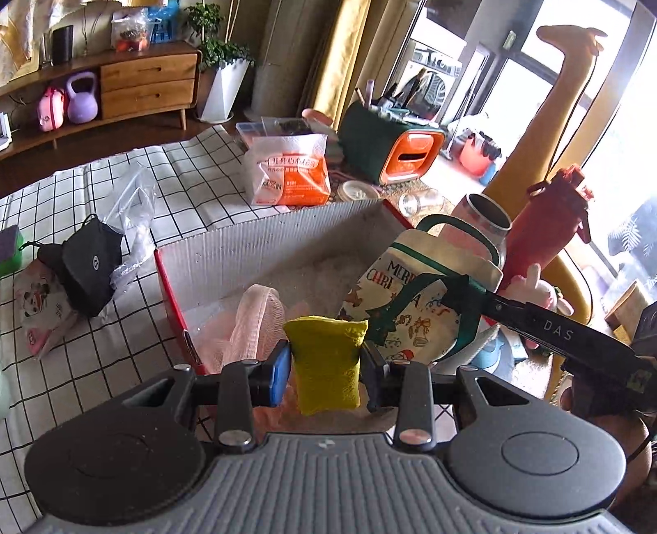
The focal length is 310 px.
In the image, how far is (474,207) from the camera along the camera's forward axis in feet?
1.293

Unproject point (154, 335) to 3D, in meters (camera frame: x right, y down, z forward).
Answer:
(-0.184, 0.067, 0.292)

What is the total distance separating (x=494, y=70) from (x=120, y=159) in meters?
3.015

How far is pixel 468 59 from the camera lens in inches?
71.08

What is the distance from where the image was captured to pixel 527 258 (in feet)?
1.448

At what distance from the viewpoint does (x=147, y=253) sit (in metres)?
0.326

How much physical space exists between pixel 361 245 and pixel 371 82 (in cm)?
29.7

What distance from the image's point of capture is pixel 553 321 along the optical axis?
14.4cm

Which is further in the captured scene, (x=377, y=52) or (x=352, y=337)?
(x=377, y=52)

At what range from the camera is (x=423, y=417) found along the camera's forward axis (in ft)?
0.220

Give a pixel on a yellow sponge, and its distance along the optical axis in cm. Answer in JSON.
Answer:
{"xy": [327, 362], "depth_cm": 13.7}

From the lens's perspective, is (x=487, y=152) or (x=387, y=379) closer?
(x=387, y=379)

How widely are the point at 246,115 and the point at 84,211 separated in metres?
1.622

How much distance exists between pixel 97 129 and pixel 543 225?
6.641 ft

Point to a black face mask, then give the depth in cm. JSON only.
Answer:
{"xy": [88, 263], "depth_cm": 22.1}

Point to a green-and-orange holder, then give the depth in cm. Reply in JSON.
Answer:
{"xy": [390, 150], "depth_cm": 51.8}

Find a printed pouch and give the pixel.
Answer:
(39,304)

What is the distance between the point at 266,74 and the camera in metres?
1.494

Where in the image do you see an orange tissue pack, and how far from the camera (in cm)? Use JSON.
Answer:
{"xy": [290, 173], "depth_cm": 43.7}

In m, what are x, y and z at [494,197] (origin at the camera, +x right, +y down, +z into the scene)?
(0.630, -0.283, 1.001)

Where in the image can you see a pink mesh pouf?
(255, 325)

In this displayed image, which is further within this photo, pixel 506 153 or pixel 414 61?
pixel 506 153

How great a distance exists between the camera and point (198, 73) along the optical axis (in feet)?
4.093
